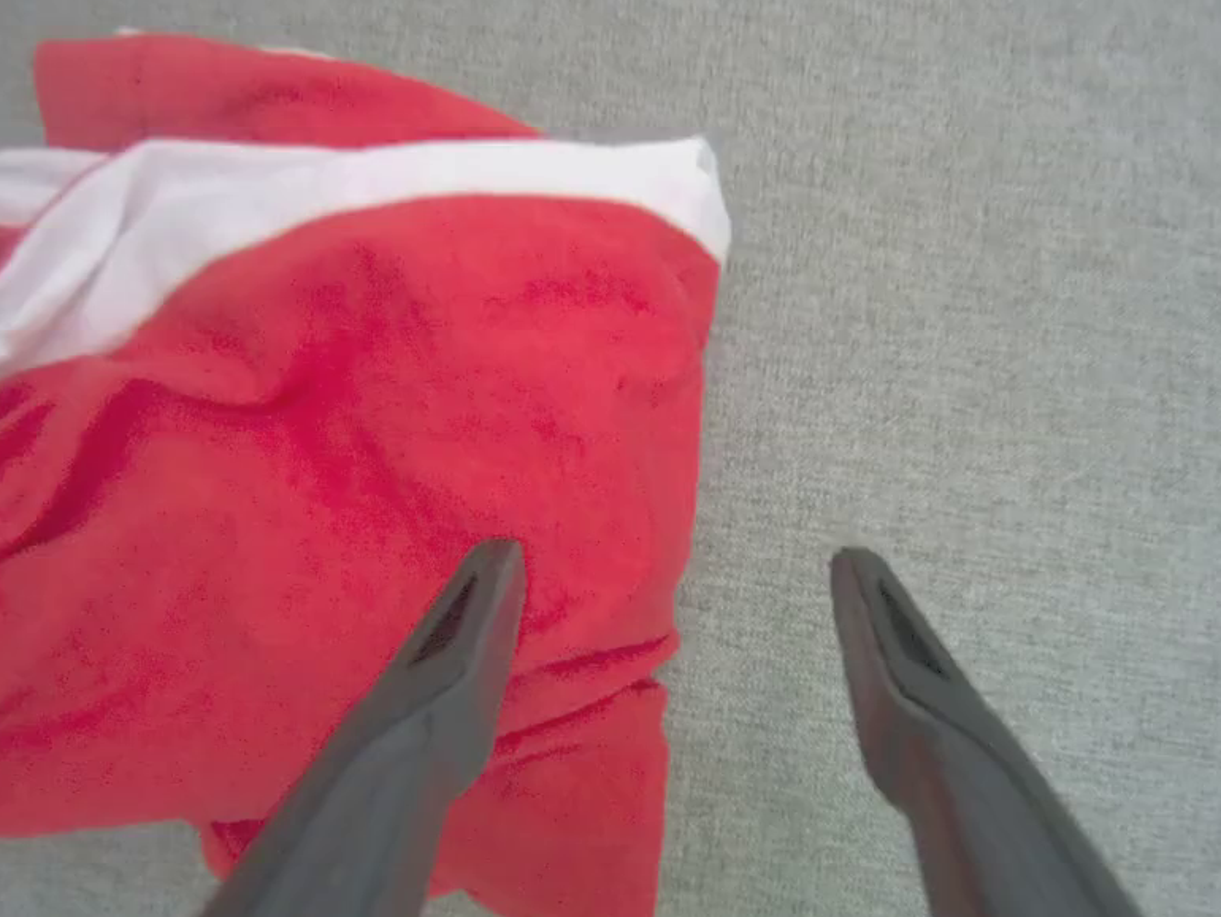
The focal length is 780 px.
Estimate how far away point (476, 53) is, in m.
0.169
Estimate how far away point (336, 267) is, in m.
0.136
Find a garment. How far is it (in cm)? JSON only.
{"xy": [275, 333], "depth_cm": 13.9}
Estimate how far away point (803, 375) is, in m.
0.158
